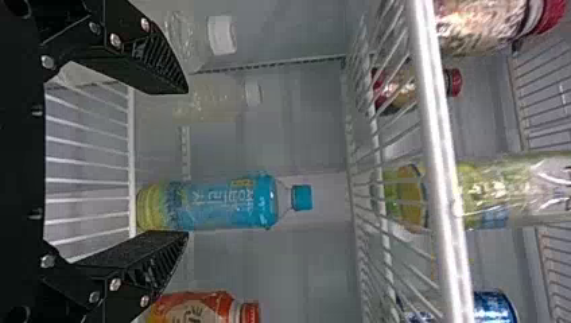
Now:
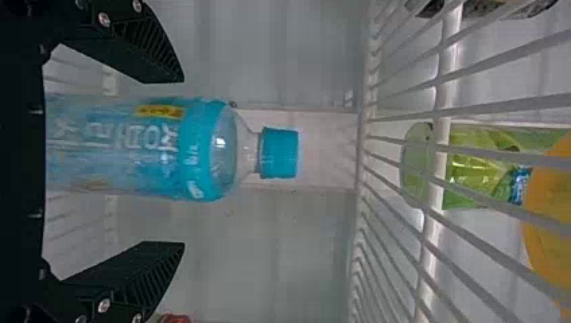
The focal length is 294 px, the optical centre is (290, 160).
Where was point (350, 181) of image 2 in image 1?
[348, 215]
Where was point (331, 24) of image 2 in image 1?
[321, 118]
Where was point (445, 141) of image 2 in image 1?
[379, 180]
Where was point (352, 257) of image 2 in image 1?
[358, 269]
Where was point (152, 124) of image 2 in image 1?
[241, 189]
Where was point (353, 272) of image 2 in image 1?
[360, 280]
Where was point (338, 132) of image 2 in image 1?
[335, 184]
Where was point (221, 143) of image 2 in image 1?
[274, 194]
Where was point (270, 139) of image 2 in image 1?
[296, 190]
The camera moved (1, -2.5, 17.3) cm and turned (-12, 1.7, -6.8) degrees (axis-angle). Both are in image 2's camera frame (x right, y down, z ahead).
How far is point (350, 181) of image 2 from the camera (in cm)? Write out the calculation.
Same point in image 1: (348, 215)
Lens distortion: small
Corrected for the turn = (348, 215) rotated by (12, -1.7, 6.8) degrees = (335, 159)
Parallax in y = 159 - 181 = -22 px
Pixels from centre = 159 - 160 = -1 px
Depth = (focal length * move down - pixels from centre * move ahead) / parallax = (294 * (-2.5) - (-1) * 17.3) / (-22) = (-735 - (-17.3)) / (-22) = -717.7 / (-22) = 32.6 cm
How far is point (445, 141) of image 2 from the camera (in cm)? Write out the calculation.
Same point in image 1: (379, 180)
Lens distortion: small
Corrected for the turn = (379, 180) rotated by (12, -1.7, 6.8) degrees = (371, 128)
Parallax in x = 371 - 445 = -74 px
Pixels from centre = 371 - 290 = 81 px
Depth = (focal length * move right - pixels from centre * move ahead) / parallax = (294 * 1 - 81 * 17.3) / (-74) = (294 - 1401.3) / (-74) = -1107.3 / (-74) = 15.0 cm
